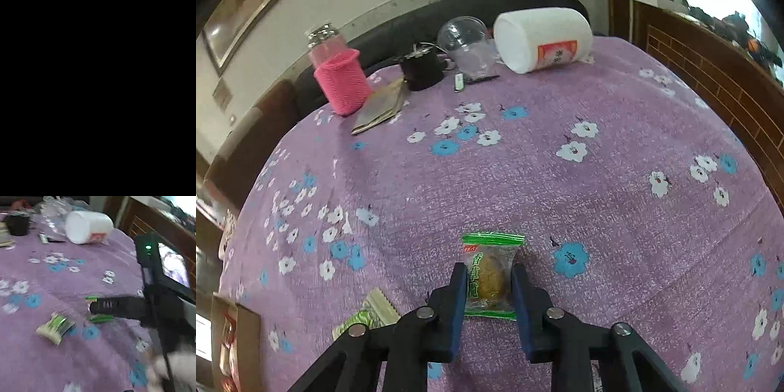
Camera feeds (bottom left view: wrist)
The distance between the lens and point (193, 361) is 19 centimeters.
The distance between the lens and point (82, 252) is 51 centimeters.
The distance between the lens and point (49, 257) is 45 centimeters.
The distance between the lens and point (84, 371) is 25 centimeters.
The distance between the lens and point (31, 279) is 35 centimeters.
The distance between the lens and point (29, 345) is 25 centimeters.
